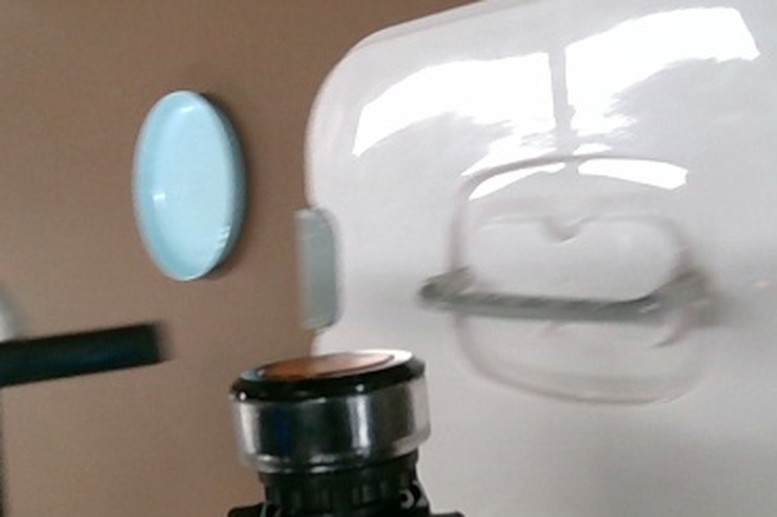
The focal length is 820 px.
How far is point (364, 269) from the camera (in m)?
0.41
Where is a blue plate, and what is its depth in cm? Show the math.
Location: (186, 157)
Edges: (188, 91), (188, 279)
Size in the image = 279 - 91 = 188 px
True size: about 18.3 cm
Depth = focal length * true size / size in the image = 820 * 18.3 / 188 = 79.8 cm
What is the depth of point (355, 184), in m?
0.41
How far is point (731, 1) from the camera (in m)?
0.27
